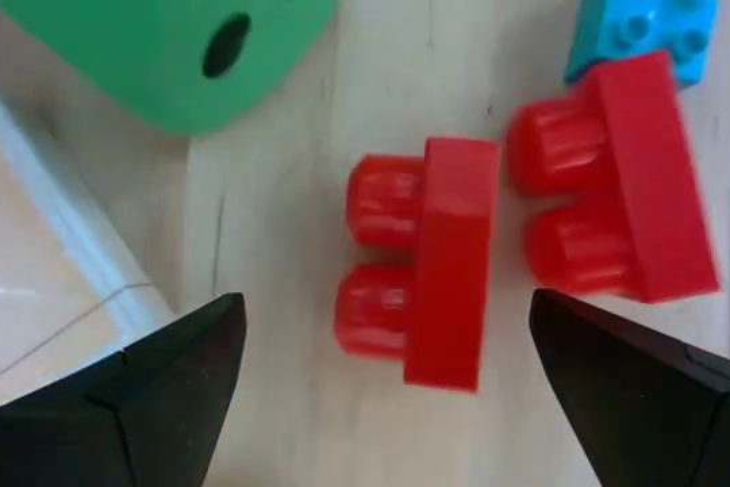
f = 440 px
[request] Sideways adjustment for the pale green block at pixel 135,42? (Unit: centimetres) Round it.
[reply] 5 cm to the left
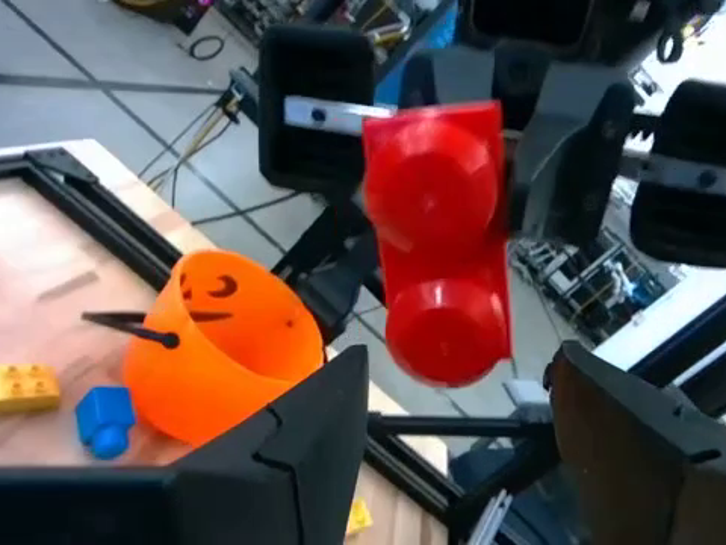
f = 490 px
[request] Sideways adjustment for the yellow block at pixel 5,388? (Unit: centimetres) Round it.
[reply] 33 cm to the left
